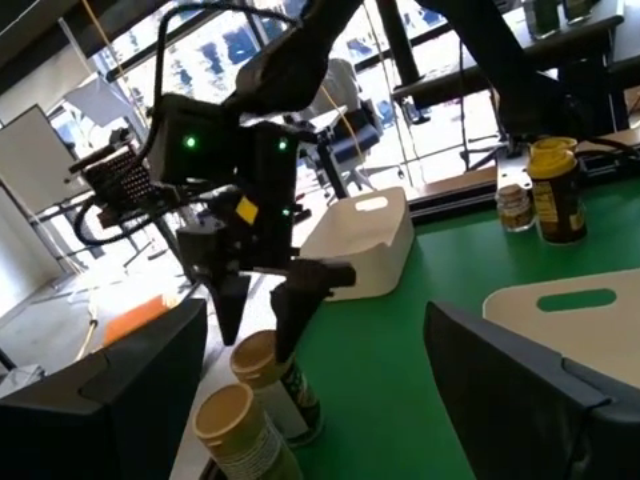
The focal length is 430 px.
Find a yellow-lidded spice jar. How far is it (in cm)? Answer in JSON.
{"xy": [276, 379], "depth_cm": 41.0}
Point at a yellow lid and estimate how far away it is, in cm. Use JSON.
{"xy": [551, 164], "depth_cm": 49.0}
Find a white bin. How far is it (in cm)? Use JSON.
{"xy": [362, 235], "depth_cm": 74.4}
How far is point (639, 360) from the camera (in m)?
0.349
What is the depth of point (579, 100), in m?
0.561
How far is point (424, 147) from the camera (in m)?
2.854
